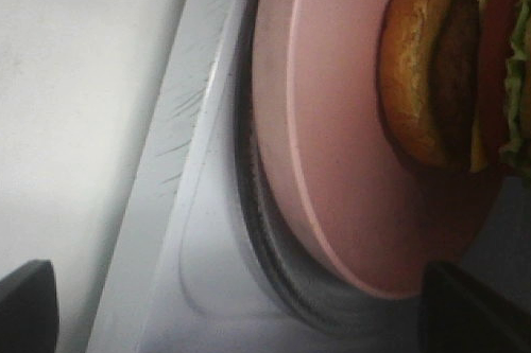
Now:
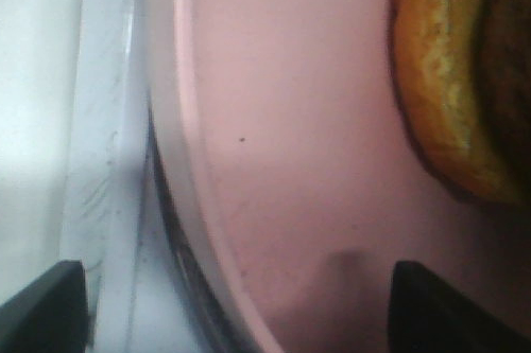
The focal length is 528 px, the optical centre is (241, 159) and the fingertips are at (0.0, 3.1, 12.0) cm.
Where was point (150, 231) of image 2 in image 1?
[216, 133]
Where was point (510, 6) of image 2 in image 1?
[457, 30]
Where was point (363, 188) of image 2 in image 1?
[347, 136]
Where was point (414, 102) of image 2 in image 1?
[389, 83]
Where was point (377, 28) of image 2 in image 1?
[373, 33]
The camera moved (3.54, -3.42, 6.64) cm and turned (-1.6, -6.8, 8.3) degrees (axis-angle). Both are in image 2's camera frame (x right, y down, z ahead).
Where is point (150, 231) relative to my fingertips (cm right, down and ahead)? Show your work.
In image 1: (216, 133)
Lens distortion: small
Corrected for the turn = (216, 133) rotated by (1.6, 6.8, -8.3) degrees = (274, 118)
Disparity in x = 274 - 150 = 124 px
Pixels from centre = 274 - 241 = 33 px
Depth = (focal length * move right - pixels from centre * move ahead) / disparity = (528 * 3.54 - 33 * 6.64) / 124 = (1869.12 - 219.12) / 124 = 1650 / 124 = 13.3 cm
Right of the camera = (x - centre x) * depth / focal length = (150 - 241) * 13.3 / 528 = -2.3 cm
Down from the camera = (y - centre y) * depth / focal length = (231 - 159) * 13.3 / 528 = 1.8 cm
From the fingertips = (right, down, depth) - fingertips = (-2.3, 1.8, 13.3) - (0.0, 3.1, 12.0) = (-2.3, -1.3, 1.3) cm
Between the fingers? no
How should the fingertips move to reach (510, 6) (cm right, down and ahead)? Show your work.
In image 1: (457, 30)
Lens distortion: small
Corrected for the turn = (457, 30) rotated by (1.6, 6.8, -8.3) degrees = (512, -30)
Disparity in y = -30 - 6 = -36 px
Pixels from centre = -30 - 159 = -189 px
Depth = (focal length * move down - pixels from centre * move ahead) / disparity = (528 * (-3.42) - (-189) * 6.64) / (-36) = (-1805.76 - (-1254.96)) / (-36) = -550.8 / (-36) = 15.3 cm
Right of the camera = (x - centre x) * depth / focal length = (510 - 241) * 15.3 / 528 = 7.8 cm
Down from the camera = (y - centre y) * depth / focal length = (6 - 159) * 15.3 / 528 = -4.4 cm
From the fingertips = (right, down, depth) - fingertips = (7.8, -4.4, 15.3) - (0.0, 3.1, 12.0) = (7.8, -7.5, 3.3) cm
Between the fingers? no
